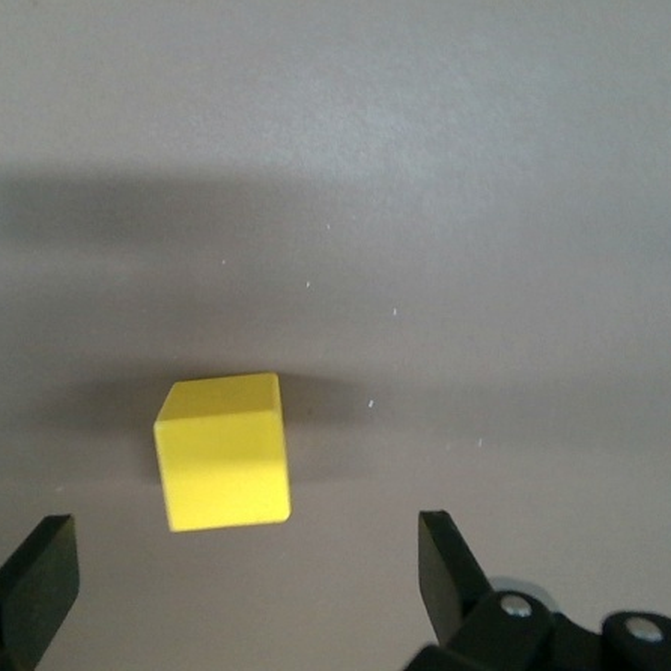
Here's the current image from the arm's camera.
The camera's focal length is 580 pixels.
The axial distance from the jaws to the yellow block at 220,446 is 6.2cm.
